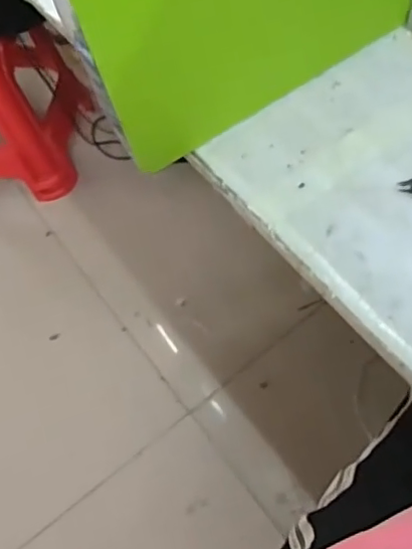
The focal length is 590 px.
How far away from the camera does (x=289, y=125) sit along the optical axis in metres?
0.625

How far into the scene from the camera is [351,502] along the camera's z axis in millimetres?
585

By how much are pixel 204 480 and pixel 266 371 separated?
0.257 m

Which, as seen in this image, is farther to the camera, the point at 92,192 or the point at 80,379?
the point at 92,192

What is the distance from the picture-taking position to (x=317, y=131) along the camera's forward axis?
61.4cm

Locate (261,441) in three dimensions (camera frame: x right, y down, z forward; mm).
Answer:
(119, 352, 1258)

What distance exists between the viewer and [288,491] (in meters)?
1.199

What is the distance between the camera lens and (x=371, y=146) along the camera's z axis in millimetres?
591

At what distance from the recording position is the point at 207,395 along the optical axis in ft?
4.270

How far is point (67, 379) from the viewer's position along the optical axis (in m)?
1.403

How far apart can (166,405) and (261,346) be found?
24.4 cm

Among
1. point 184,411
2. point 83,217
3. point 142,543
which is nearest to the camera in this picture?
point 142,543

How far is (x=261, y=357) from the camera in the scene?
1309 millimetres

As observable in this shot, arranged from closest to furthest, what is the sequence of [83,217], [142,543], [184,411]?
1. [142,543]
2. [184,411]
3. [83,217]

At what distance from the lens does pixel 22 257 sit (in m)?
1.585

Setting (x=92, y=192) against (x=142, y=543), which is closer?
(x=142, y=543)

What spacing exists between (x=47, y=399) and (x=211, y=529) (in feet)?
1.566

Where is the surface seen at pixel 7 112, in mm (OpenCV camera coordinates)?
(-458, -378, 1388)

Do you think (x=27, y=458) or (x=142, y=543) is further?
(x=27, y=458)

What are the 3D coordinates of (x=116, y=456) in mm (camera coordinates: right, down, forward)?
(-189, 388, 1302)

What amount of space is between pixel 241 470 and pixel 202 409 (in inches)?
6.04

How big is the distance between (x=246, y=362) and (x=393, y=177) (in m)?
0.807

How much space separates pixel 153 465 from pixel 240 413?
8.18 inches
